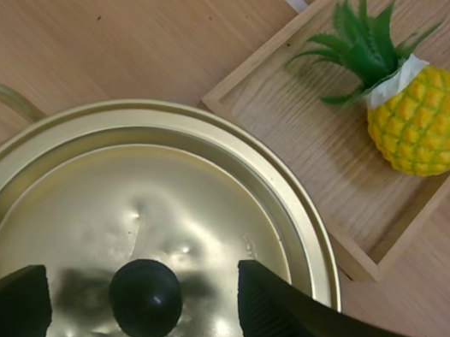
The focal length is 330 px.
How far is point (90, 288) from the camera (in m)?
0.13
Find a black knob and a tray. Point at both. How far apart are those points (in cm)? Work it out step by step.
Black knob: pixel (145, 288), depth ≈ 10.7 cm
Tray: pixel (375, 207), depth ≈ 23.1 cm
Difference in the image plane ≈ 14.9 cm
Depth difference = 23.1 - 10.7 = 12.4 cm
Straight-line distance = sqrt(difference in the image plane^2 + depth difference^2) = sqrt(14.9^2 + 12.4^2) = 19.4 cm
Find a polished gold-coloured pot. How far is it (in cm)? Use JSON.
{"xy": [109, 184], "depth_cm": 14.0}
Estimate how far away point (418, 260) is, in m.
0.24
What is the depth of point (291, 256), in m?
0.15
